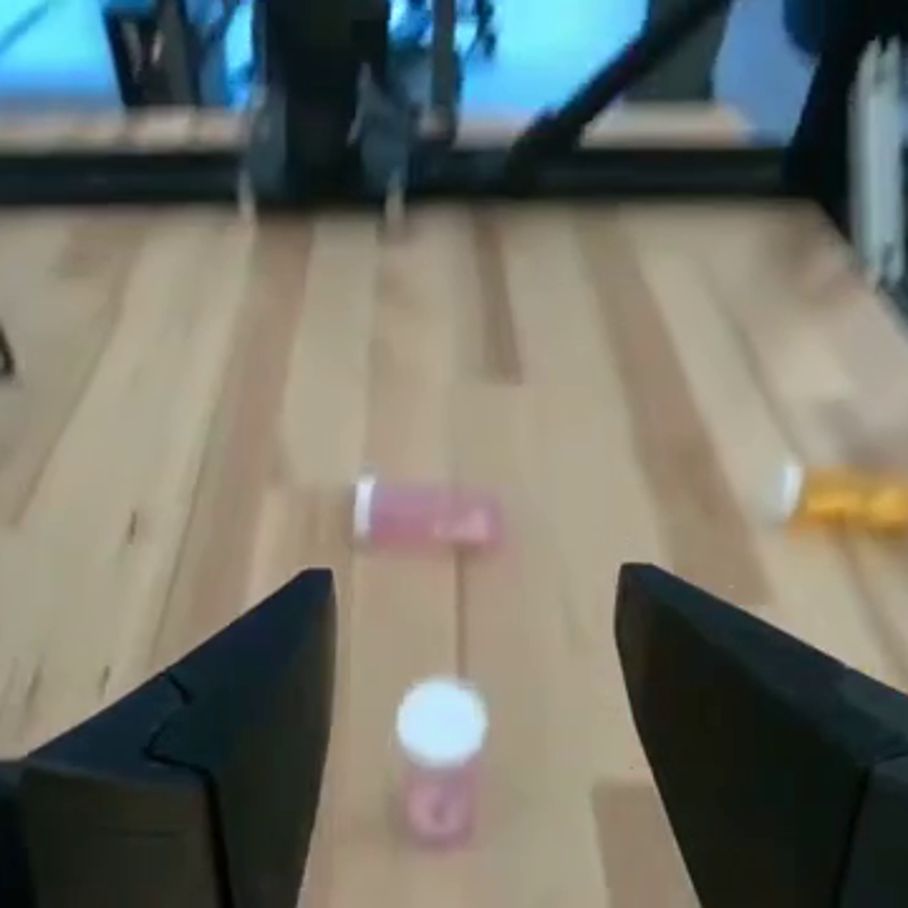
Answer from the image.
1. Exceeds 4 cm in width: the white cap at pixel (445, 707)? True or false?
False
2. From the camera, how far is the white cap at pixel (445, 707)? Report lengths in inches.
~9.3 in
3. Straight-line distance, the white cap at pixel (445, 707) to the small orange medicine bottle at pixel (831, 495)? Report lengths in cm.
~22.9 cm
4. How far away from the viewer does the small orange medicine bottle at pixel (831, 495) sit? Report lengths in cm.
~36.6 cm
